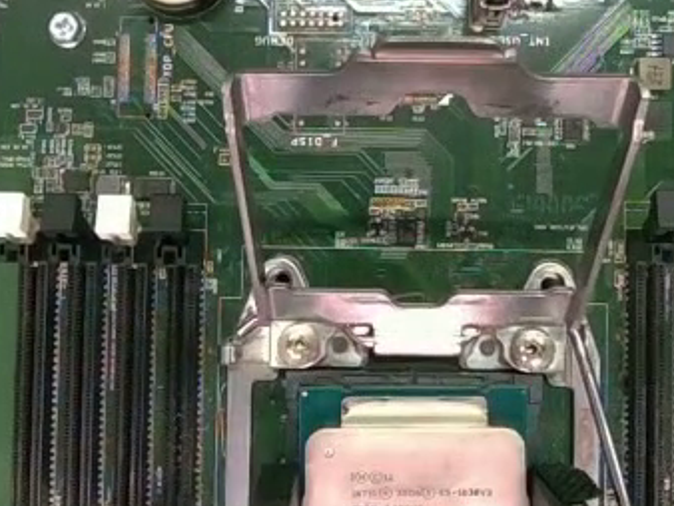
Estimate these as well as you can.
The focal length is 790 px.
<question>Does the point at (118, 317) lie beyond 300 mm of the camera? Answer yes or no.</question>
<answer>No.</answer>
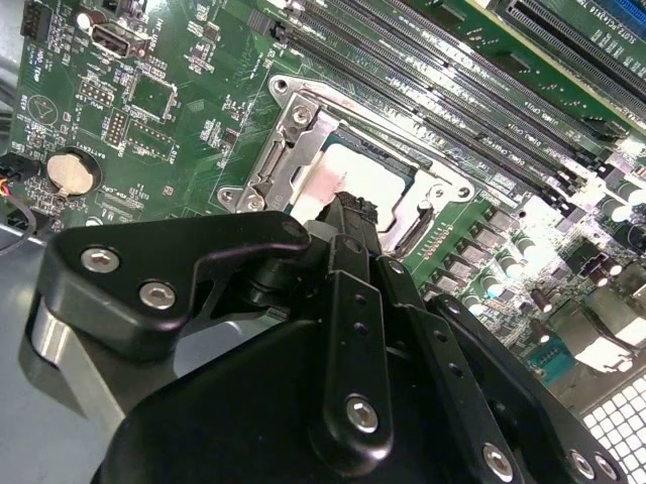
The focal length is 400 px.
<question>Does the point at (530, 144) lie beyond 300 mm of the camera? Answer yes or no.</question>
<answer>No.</answer>
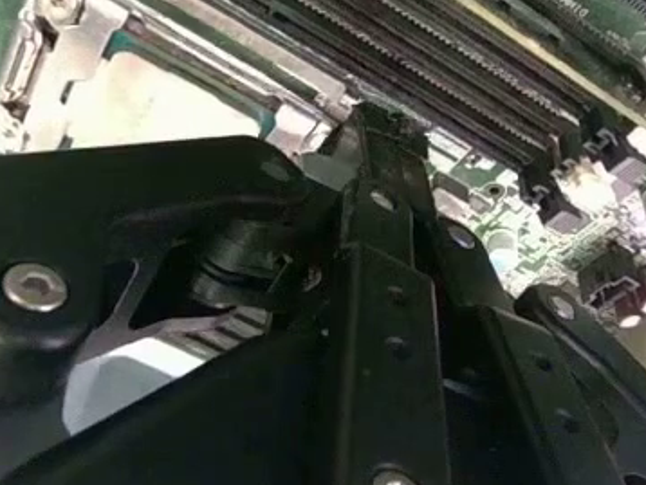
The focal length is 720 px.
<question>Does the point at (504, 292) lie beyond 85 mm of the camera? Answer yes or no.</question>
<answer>Yes.</answer>
